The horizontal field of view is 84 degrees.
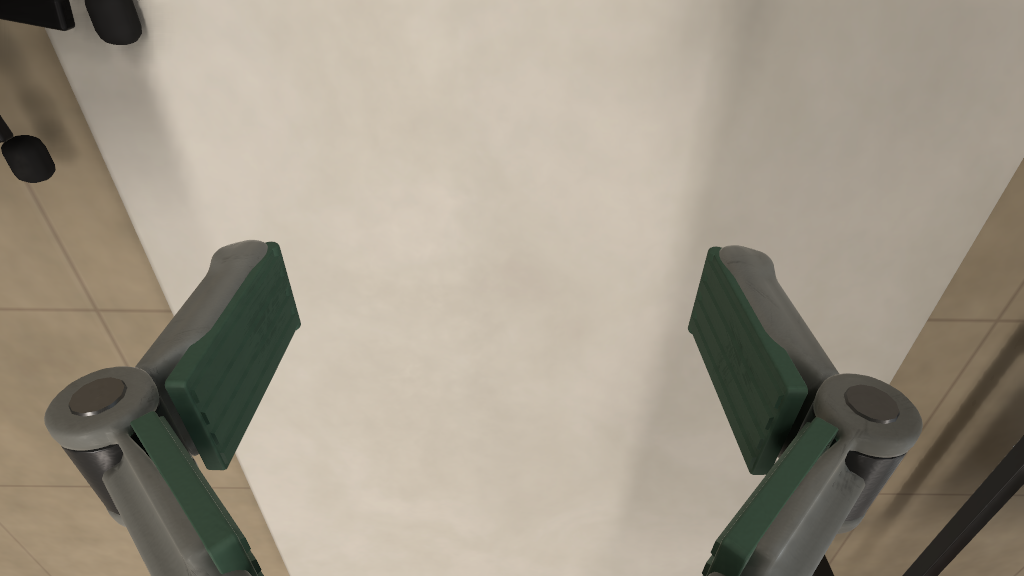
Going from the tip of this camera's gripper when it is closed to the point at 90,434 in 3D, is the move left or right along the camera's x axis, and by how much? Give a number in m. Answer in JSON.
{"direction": "left", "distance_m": 0.058}

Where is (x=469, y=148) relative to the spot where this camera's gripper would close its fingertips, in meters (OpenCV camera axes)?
(-0.061, -0.214, 0.742)

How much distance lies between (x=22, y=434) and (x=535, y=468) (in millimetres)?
1230

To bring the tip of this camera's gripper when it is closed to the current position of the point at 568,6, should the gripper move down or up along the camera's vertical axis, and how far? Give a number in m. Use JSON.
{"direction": "up", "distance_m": 0.373}

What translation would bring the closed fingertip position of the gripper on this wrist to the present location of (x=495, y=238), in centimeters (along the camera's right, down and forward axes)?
(-2.4, -8.4, 84.0)

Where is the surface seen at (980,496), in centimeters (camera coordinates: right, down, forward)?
(90.8, 40.4, 110.5)

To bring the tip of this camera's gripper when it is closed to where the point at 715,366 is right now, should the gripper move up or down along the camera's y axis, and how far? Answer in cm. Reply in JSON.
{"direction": "down", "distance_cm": 1.8}

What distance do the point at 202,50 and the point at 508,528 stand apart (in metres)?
1.291

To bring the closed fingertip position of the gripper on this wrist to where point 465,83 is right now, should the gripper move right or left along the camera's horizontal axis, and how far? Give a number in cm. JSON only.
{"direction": "left", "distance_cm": 6.3}

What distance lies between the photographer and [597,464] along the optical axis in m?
1.357

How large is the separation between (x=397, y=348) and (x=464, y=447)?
1.094 ft

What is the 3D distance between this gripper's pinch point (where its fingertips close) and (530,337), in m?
0.983

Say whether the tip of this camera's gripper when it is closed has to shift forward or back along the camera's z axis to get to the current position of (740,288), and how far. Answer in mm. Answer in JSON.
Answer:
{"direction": "back", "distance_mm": 20}

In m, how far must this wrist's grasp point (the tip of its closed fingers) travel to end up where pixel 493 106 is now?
0.751

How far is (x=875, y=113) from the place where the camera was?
844 millimetres

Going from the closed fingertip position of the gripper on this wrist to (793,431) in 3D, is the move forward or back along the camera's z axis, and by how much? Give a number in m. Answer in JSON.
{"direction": "back", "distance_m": 0.030}

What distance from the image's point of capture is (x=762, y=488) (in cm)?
7.9

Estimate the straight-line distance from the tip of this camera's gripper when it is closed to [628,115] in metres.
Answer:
0.775

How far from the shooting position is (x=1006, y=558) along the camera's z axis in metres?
1.706

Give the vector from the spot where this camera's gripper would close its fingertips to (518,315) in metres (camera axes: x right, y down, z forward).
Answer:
(0.016, 0.053, 0.943)
